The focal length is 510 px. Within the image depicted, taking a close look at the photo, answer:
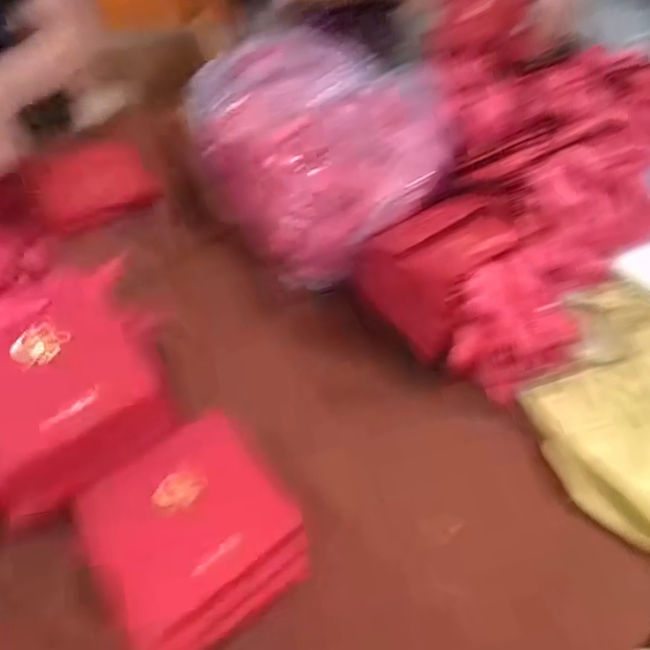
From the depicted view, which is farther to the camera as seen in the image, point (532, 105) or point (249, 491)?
point (532, 105)

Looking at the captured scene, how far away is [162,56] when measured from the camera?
1.233 m

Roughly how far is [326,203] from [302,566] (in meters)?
0.405

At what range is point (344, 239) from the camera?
640 millimetres

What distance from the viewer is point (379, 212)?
634 millimetres

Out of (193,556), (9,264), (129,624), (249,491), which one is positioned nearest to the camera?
(129,624)

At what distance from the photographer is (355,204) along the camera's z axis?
0.630m

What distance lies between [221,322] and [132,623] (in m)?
0.331

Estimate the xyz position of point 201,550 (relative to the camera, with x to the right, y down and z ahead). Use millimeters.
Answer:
(-101, 184, 416)

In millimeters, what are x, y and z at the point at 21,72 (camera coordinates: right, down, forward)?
(-468, -388, 786)

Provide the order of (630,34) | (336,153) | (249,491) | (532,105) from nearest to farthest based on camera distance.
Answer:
1. (249,491)
2. (336,153)
3. (532,105)
4. (630,34)

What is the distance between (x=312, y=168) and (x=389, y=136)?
0.099 meters

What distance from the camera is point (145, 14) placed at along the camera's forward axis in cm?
116.8

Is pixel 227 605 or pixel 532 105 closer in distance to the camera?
pixel 227 605

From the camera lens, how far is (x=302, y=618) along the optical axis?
424 mm

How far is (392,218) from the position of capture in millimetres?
637

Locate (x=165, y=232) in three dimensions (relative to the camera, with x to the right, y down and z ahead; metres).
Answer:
(-0.218, -0.126, 0.696)

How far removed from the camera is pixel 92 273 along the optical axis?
1.637 ft

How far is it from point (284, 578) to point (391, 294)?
1.160ft

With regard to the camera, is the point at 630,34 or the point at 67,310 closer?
the point at 67,310

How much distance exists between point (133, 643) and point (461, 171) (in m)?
0.586

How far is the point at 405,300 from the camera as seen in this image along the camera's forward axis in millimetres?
647

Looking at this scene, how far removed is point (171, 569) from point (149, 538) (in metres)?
0.029
